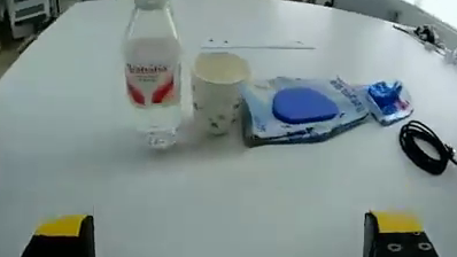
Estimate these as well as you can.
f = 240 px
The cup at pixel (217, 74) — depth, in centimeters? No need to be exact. 26 centimeters
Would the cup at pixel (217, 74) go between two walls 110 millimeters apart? Yes
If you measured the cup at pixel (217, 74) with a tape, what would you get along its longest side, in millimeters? 94 millimeters
